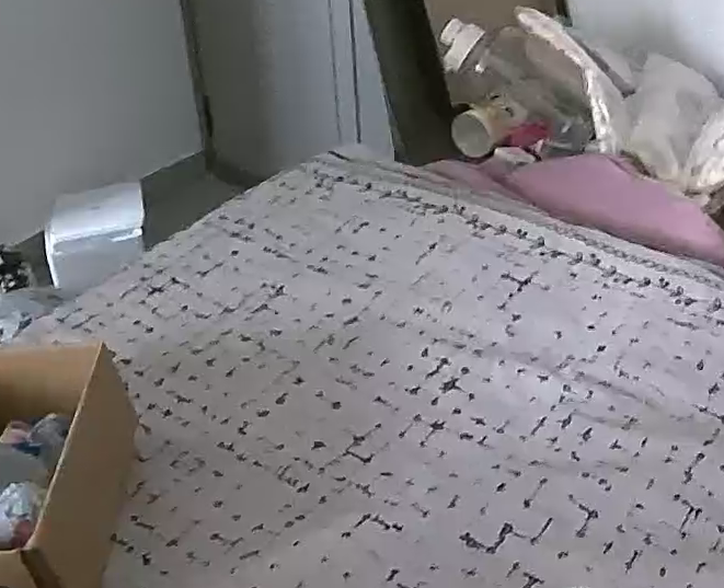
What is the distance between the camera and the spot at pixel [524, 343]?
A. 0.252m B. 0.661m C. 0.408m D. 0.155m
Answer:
B
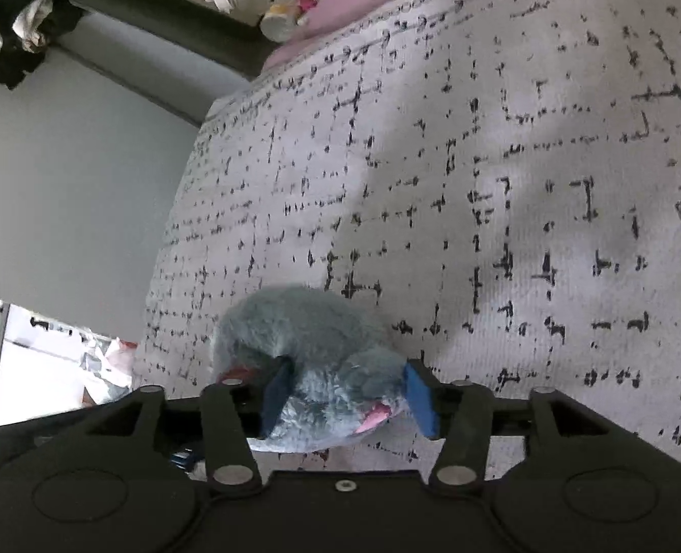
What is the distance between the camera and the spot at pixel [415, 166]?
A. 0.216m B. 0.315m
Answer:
A
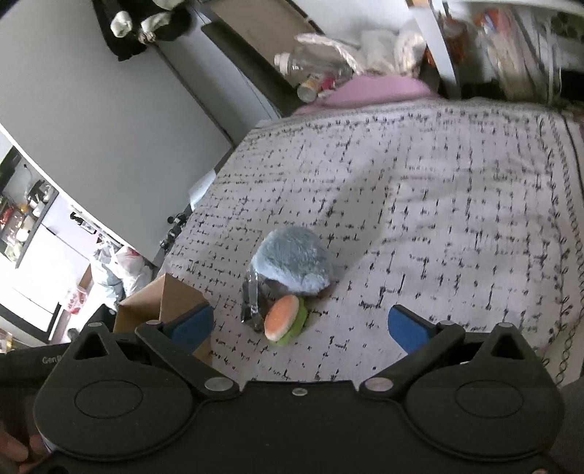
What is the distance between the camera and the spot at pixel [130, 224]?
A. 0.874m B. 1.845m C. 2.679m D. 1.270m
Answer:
D
